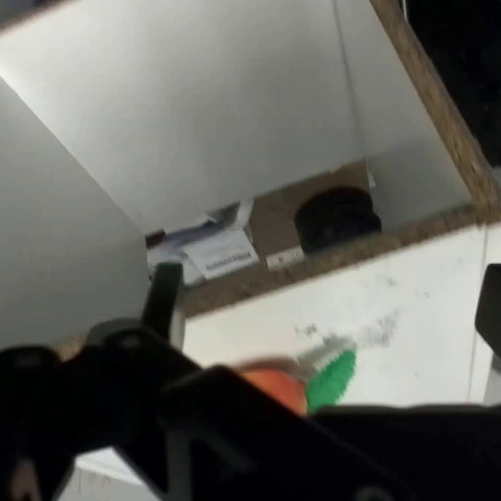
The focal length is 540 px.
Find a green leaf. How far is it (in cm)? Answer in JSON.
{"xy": [326, 388], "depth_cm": 30.5}
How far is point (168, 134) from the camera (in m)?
0.522
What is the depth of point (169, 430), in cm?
9.6
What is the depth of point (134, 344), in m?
0.111
